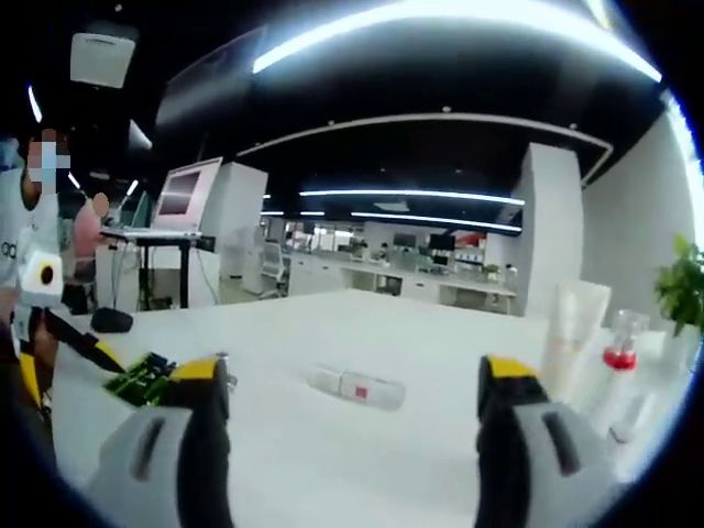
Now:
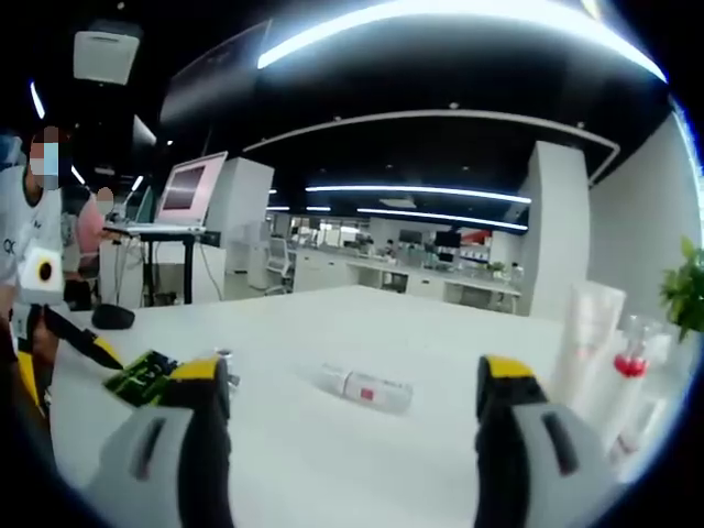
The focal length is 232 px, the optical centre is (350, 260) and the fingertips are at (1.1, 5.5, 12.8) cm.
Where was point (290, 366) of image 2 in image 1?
[286, 367]
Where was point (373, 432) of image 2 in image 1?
[367, 429]
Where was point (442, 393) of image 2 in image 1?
[435, 391]
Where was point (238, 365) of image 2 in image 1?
[234, 367]
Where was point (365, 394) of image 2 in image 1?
[360, 392]
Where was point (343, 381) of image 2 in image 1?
[338, 380]
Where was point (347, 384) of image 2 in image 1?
[341, 383]
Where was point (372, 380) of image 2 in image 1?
[366, 378]
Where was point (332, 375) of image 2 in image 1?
[327, 375]
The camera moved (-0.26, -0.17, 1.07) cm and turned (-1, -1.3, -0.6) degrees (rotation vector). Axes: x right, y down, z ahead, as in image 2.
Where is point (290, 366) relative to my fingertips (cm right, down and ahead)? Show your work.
In image 1: (286, 367)
Lens distortion: small
With the camera's turn undone = (286, 367) rotated by (1, 1.3, 0.6) degrees = (291, 361)
Shift in y = 361 − 366 = -5 px, too small to triangulate
Estimated depth ≈ 30.7 cm
Right of the camera ≈ -8.8 cm
Down from the camera ≈ 15.6 cm
Offset = (right, down, depth) − fingertips = (-8.8, 15.6, 30.7) − (1.1, 5.5, 12.8) = (-9.9, 10.1, 17.9) cm
Between the fingers? no
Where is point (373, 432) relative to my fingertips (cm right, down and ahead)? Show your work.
In image 1: (367, 429)
Lens distortion: too large to triangulate
Estimated depth ≈ 19.0 cm
Right of the camera ≈ 2.4 cm
Down from the camera ≈ 17.8 cm
Offset = (right, down, depth) − fingertips = (2.4, 17.8, 19.0) − (1.1, 5.5, 12.8) = (1.3, 12.3, 6.2) cm
Between the fingers? no
